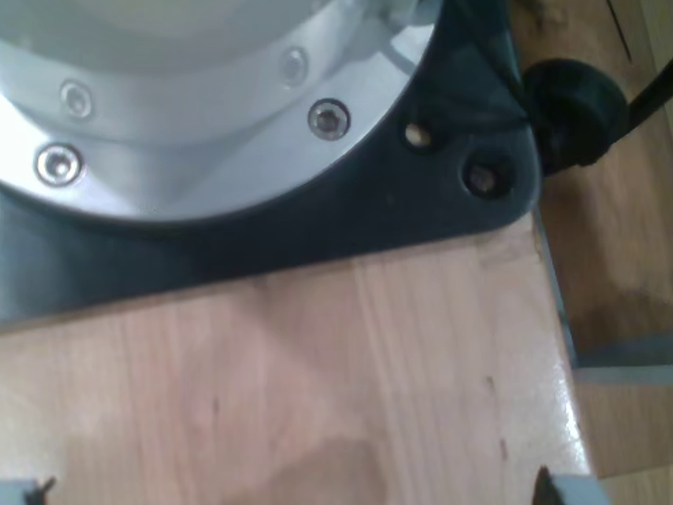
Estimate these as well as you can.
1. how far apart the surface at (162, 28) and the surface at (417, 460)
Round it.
5 in
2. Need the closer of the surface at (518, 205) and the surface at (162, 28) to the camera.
The surface at (162, 28)
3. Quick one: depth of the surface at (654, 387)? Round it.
36 in
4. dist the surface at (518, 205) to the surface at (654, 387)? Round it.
32 in
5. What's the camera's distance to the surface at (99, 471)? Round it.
7 in
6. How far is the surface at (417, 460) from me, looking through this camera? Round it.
7 in
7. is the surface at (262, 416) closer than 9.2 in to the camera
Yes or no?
Yes
